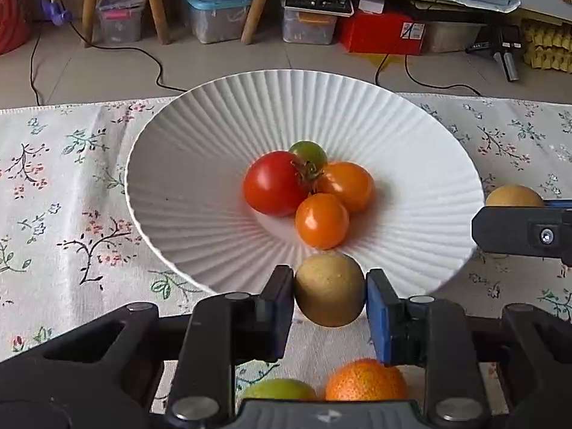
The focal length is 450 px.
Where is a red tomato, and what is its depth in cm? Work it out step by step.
Position in the image: (273, 188)
Opposite edges: (254, 210), (298, 158)
Size in the image = sqrt((298 - 254)^2 + (210 - 158)^2) = 68 px
Physical size ≈ 3.9 cm
Depth = focal length * physical size / size in the image = 450 * 3.9 / 68 = 25.8 cm
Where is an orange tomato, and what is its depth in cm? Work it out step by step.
Position in the image: (319, 218)
Opposite edges: (295, 222), (348, 222)
Size in the image = 348 - 295 = 53 px
Physical size ≈ 2.9 cm
Depth = focal length * physical size / size in the image = 450 * 2.9 / 53 = 24.6 cm
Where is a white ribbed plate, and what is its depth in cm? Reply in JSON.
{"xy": [190, 161], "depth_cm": 26.3}
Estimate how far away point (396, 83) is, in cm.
110.9
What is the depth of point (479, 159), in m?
0.362
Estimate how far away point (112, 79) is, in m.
0.934
